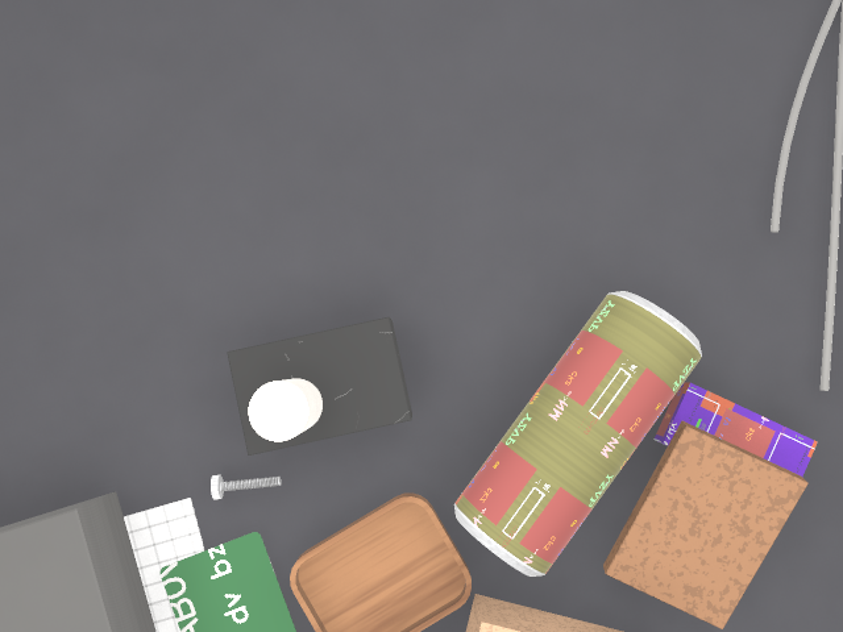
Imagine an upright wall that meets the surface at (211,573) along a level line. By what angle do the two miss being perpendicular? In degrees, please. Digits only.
0

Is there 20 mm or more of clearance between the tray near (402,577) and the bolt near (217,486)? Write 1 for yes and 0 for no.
1

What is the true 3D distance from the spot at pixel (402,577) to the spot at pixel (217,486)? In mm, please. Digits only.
103

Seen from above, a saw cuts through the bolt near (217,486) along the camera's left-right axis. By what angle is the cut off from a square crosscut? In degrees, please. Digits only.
84

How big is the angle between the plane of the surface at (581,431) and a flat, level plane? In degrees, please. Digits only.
8

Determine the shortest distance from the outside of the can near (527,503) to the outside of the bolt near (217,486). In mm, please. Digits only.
88

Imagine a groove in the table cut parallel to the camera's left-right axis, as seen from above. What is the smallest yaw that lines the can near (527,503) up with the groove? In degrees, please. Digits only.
53

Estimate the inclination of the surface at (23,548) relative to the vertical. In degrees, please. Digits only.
90

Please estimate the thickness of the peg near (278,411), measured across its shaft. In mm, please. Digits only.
24

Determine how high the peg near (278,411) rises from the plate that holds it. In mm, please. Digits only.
46

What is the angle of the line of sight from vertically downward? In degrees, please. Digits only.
3

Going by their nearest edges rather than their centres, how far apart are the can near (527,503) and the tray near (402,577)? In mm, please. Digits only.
11

